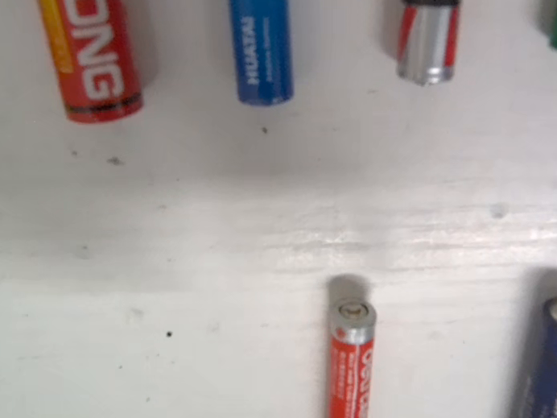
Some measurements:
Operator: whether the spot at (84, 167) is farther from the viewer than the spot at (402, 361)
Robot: No
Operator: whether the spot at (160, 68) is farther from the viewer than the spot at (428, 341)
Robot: No
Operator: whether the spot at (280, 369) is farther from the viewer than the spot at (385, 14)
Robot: Yes
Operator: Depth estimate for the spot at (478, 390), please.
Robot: Roughly 13.5cm
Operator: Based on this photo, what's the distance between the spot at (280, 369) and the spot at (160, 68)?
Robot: Roughly 7.2cm
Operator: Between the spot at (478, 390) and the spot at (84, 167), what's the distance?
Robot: Roughly 10.5cm
